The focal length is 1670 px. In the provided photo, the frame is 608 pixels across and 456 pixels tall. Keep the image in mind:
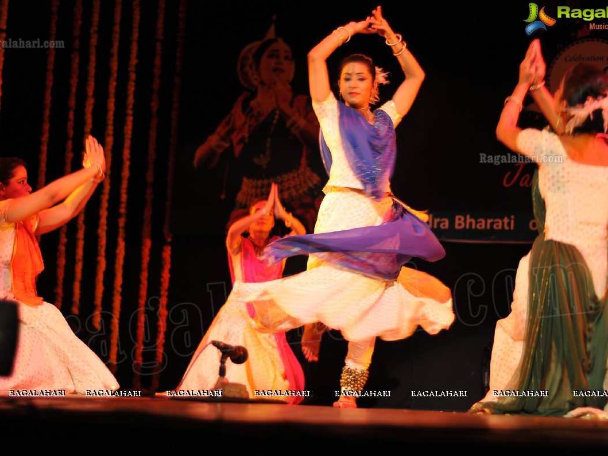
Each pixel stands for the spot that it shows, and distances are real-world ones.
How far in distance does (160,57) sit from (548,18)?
275 cm

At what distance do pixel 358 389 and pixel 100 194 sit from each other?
11.2 ft

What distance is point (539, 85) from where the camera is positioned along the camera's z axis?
801 cm

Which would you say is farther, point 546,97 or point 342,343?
point 342,343

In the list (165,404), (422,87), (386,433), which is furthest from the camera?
(422,87)

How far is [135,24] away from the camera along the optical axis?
11213 millimetres

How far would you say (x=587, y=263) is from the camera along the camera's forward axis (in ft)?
24.4

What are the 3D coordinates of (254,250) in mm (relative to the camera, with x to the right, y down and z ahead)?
(-310, 137, 10339)

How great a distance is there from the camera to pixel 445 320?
8541mm

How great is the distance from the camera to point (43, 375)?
832cm

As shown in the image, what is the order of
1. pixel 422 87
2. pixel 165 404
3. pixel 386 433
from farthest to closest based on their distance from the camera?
pixel 422 87 > pixel 165 404 > pixel 386 433

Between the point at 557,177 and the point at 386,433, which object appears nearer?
the point at 386,433

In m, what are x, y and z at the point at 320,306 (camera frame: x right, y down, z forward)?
(0.08, 0.39, 8.30)

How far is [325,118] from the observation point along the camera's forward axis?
352 inches

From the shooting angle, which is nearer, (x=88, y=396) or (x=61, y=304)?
(x=88, y=396)

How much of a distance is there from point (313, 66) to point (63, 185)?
1.49m

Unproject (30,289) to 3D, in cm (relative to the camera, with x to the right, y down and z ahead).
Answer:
(-145, 32, 886)

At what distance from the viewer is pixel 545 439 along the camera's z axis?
4308mm

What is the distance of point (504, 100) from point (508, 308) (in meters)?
1.23

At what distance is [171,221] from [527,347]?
399 cm

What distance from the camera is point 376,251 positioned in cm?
840

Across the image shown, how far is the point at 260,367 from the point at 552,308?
287 cm

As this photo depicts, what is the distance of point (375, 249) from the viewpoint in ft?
27.5
